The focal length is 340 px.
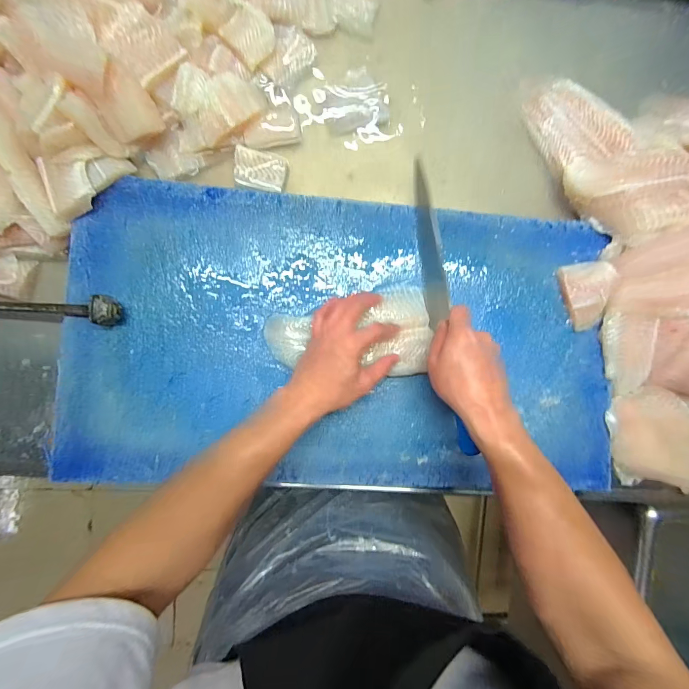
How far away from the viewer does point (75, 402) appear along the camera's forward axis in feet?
1.40

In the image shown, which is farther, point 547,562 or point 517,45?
point 517,45

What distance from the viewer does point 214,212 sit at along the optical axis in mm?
449

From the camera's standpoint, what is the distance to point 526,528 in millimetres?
301

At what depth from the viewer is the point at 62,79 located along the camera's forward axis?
0.40 m

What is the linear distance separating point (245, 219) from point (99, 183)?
0.558 ft

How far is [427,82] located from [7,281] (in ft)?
1.96

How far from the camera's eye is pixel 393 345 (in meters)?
0.44

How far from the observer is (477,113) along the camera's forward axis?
1.586 ft

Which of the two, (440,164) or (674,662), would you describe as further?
(440,164)

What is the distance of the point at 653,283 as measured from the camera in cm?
43.2

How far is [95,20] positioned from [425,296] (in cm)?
49.1

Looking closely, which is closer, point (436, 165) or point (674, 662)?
point (674, 662)

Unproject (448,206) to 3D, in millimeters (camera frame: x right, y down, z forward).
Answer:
(148, -195, 482)

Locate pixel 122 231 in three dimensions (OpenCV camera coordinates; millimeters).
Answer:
(-273, -139, 437)

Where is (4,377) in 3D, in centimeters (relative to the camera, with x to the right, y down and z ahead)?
(-44.4, 4.3, 47.0)

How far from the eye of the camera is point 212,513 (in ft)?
1.04

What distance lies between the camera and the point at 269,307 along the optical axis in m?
0.45

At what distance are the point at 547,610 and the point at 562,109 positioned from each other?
1.989ft

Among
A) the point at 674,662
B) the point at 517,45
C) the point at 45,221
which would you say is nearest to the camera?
the point at 674,662

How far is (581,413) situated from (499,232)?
279 mm

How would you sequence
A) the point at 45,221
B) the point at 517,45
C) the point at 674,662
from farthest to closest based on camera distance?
the point at 517,45 → the point at 45,221 → the point at 674,662

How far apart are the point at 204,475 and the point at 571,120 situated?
0.64m
